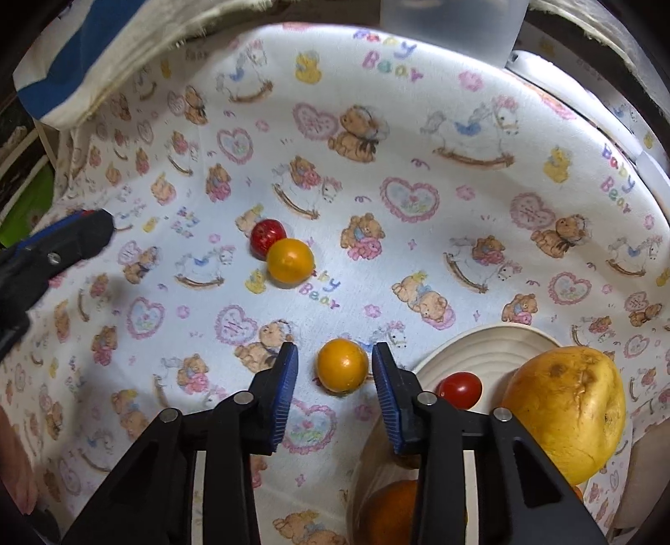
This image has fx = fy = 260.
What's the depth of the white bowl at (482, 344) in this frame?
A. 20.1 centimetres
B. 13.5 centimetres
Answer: B
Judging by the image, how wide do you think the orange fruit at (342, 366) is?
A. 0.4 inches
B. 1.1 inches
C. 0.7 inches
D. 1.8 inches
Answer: B
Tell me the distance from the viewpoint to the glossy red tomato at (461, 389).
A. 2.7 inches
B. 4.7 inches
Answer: B
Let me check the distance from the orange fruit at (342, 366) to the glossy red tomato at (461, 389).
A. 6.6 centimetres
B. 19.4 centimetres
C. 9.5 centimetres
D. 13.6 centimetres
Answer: A
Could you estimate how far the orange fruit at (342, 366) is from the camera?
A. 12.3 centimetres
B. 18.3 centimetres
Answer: A
